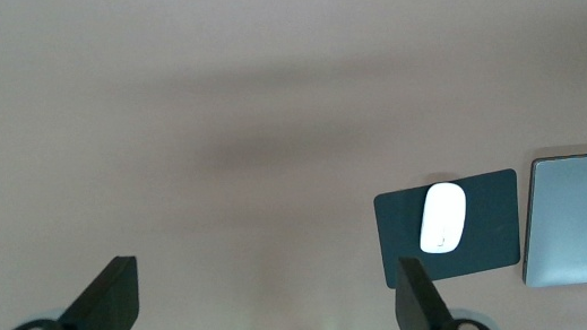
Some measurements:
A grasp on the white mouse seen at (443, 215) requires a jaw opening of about 60 mm.
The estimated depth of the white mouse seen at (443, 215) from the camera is 615 mm.
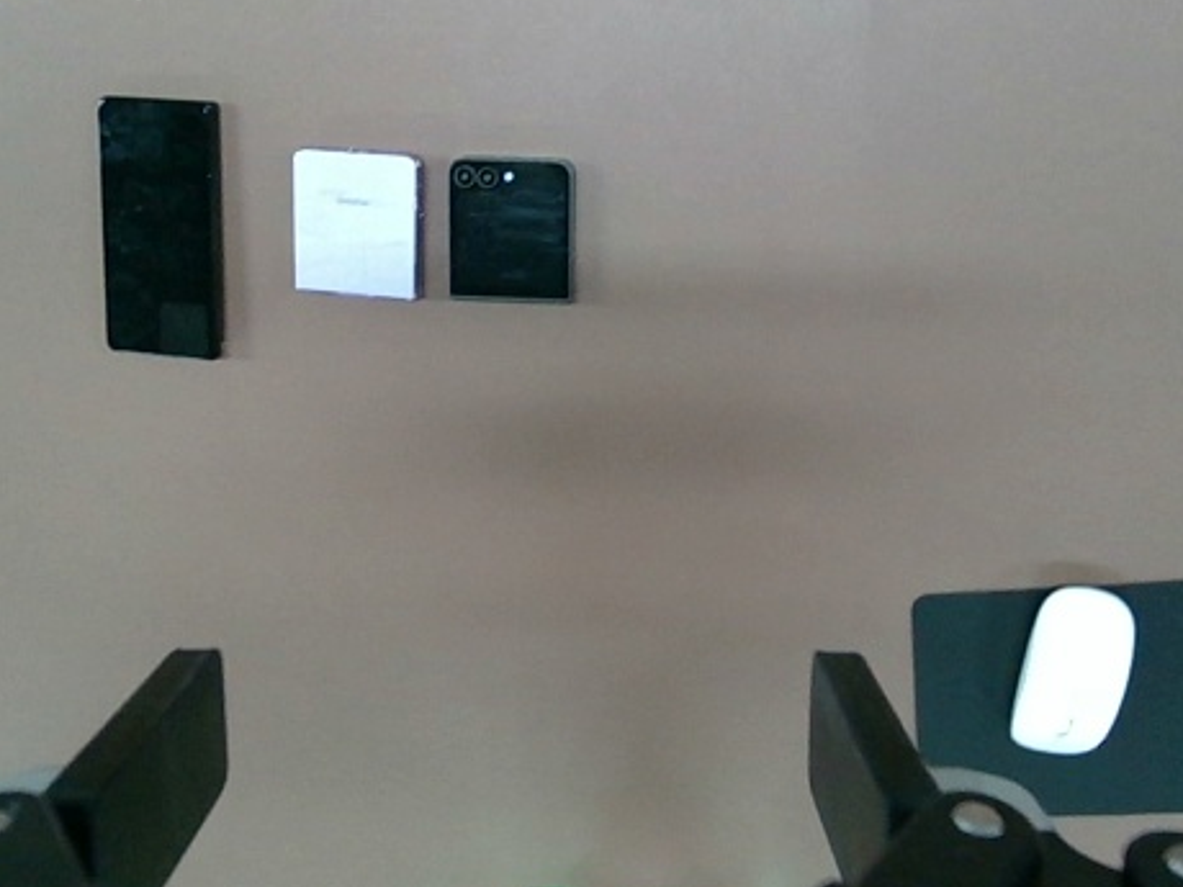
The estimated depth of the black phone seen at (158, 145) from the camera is 586 mm.
